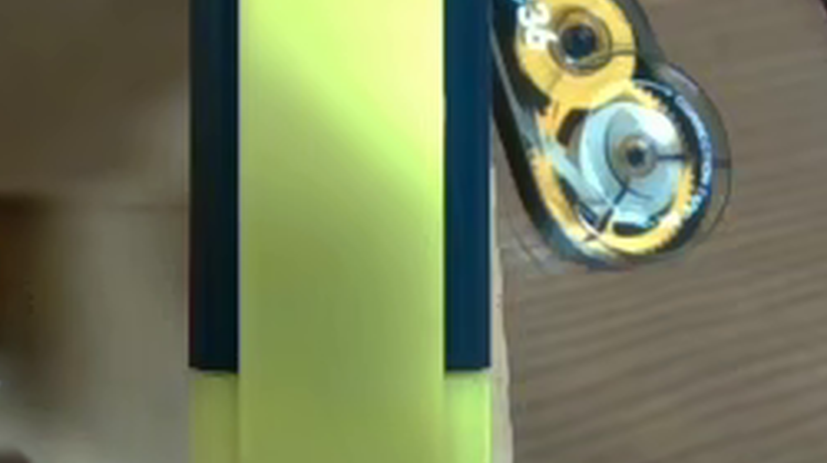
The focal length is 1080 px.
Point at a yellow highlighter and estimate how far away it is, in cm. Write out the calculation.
Pixel: (339, 21)
Endpoints: (193, 436), (491, 436)
Span in the image = 491 − 193 = 298 px
Physical span ≈ 2.3 cm
Depth = focal length × physical span ÷ span in the image = 1080 × 2.3 ÷ 298 = 8.3 cm
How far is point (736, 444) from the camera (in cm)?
24.8
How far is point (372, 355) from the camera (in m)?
0.080
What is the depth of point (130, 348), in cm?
20.1
